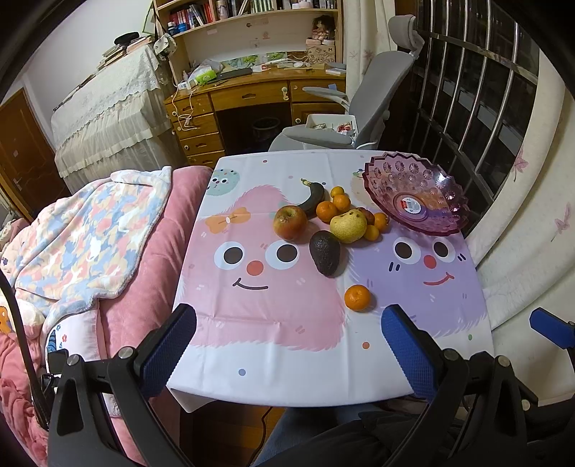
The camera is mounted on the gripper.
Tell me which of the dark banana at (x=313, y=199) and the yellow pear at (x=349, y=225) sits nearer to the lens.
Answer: yellow pear
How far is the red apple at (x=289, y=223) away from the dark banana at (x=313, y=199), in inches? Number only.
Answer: 4.1
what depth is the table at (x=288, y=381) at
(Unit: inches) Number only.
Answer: 12.2
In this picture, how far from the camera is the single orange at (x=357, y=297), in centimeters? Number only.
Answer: 34.7
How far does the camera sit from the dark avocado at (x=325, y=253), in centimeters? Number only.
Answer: 38.4
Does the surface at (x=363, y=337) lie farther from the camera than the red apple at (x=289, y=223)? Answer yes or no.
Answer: No.
